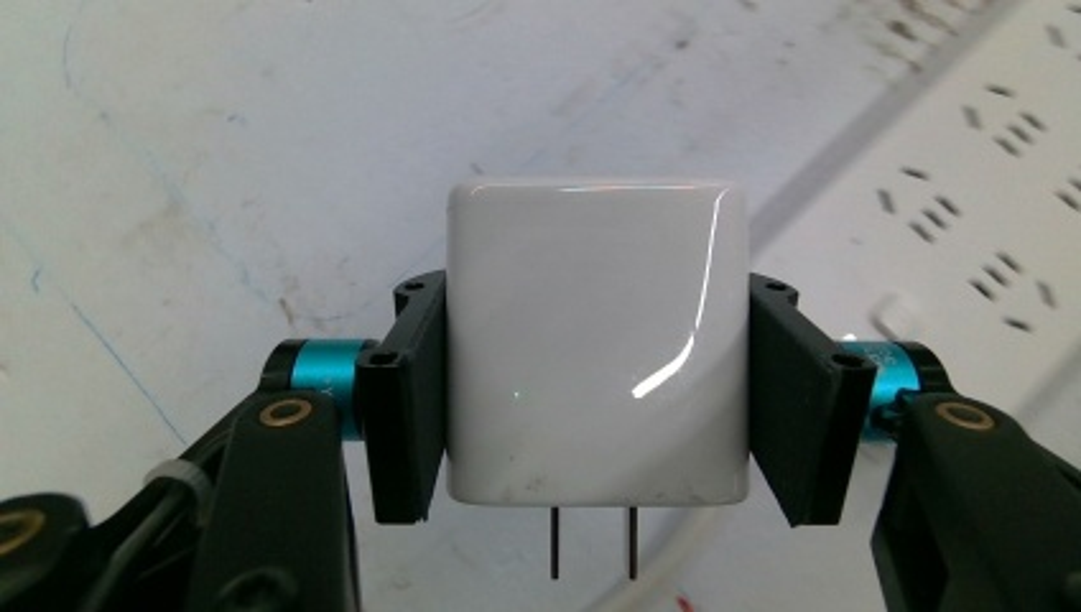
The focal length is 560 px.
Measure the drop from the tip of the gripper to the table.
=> 3.3 inches
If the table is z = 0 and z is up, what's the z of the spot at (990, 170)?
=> 1.1 inches
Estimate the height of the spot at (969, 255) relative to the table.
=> 1.1 inches
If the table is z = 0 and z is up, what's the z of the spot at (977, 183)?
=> 1.1 inches
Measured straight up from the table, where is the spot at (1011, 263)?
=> 1.1 inches
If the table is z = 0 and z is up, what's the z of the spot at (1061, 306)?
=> 1.1 inches
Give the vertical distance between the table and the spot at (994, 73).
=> 1.1 inches
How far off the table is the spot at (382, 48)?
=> 0.0 inches
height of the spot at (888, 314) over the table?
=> 1.2 inches
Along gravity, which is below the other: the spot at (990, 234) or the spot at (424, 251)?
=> The spot at (424, 251)
